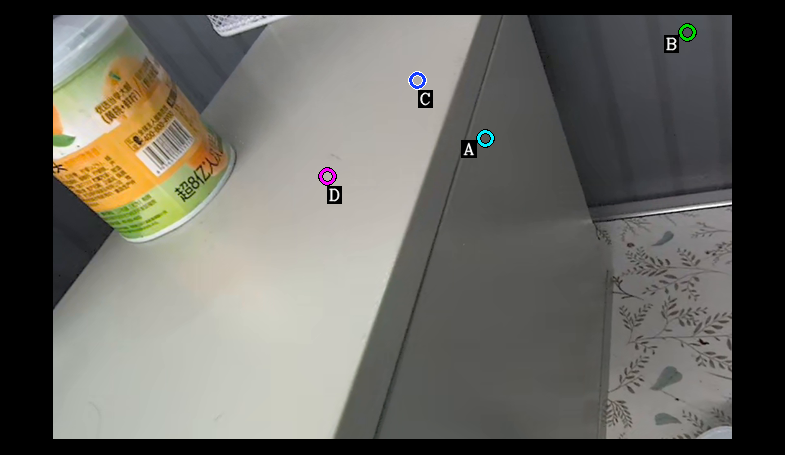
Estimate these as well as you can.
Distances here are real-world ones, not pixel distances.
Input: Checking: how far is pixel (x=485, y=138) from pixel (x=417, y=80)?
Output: 1.8 inches
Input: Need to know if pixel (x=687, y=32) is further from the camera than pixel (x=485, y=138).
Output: yes
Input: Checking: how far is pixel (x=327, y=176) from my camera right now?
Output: 11.0 inches
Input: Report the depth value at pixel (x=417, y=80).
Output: 11.9 inches
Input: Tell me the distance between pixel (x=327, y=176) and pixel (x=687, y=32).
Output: 16.3 inches
